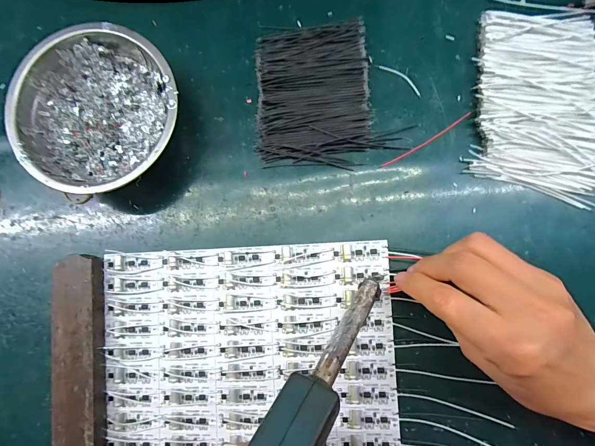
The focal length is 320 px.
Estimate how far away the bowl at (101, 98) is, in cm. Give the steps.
Endpoints: (3, 109), (178, 109)
Real size ≈ 13.7 cm
Size in the image = 178 − 3 = 175 px
Distance = focal length × real size ÷ size in the image = 320 × 13.7 ÷ 175 = 25.1 cm
